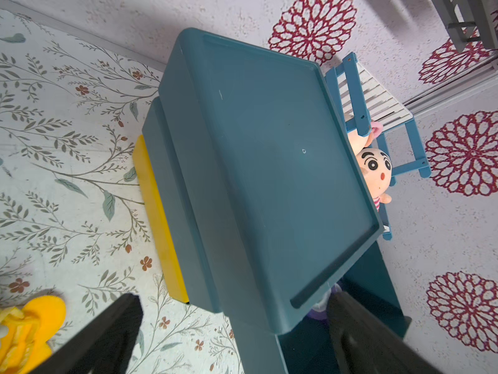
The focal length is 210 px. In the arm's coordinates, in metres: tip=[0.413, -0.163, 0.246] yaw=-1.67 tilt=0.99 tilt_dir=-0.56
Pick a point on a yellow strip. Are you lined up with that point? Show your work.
Yellow strip: pixel (157, 220)
Spot straight below the gripper: (139, 283)
Error right in the picture ≈ 0.001 m
Error up in the picture ≈ 0.071 m
Picture right, in the arm's axes = (cos(yaw), sin(yaw)) = (cos(-1.67), sin(-1.67)) = (-0.099, -0.995)
Picture up, in the arm's axes = (-sin(yaw), cos(yaw)) = (0.995, -0.099)
Move = error right * picture right + error up * picture up = 0.001 * (-0.099, -0.995) + 0.071 * (0.995, -0.099) = (0.071, -0.008) m
Goal = tip + move = (0.413, -0.163) + (0.071, -0.008) = (0.484, -0.171) m
Length of the move = sqrt(0.071^2 + (-0.008)^2) = 0.071 m
Lined up (within 0.02 m)? 0.071 >= 0.02, so no
